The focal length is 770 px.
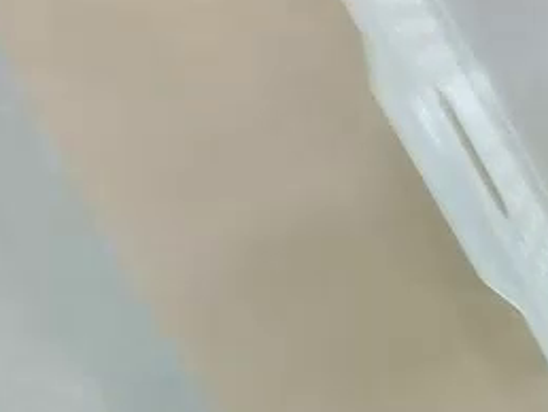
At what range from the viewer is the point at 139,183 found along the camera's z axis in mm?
352

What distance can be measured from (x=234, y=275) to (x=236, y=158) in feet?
0.177

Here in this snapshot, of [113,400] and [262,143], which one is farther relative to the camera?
[113,400]

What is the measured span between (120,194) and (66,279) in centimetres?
111.1

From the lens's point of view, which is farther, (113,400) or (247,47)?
(113,400)

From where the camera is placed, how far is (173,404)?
4.615ft

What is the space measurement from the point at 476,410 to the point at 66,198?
1.145m

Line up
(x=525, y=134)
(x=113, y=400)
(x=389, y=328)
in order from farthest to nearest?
(x=113, y=400) > (x=389, y=328) > (x=525, y=134)

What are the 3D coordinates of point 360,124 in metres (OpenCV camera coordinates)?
(0.035, -0.033, 0.310)

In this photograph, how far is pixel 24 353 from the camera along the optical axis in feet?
4.921

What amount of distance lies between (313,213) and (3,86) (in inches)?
46.38

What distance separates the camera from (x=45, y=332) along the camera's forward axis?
57.62 inches

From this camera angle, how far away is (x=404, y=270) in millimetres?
320

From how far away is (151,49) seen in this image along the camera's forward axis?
333 millimetres

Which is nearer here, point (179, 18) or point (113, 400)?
point (179, 18)

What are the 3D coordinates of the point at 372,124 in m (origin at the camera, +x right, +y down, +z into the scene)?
(0.040, -0.033, 0.308)

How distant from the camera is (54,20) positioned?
0.346 metres

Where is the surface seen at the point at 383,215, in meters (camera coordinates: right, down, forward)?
(0.045, 0.004, 0.317)

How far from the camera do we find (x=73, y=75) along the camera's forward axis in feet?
1.148

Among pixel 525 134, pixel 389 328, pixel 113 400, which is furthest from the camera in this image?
pixel 113 400

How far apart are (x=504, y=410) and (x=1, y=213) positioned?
1277mm

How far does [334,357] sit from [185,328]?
0.074m

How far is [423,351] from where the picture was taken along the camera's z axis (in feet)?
1.071
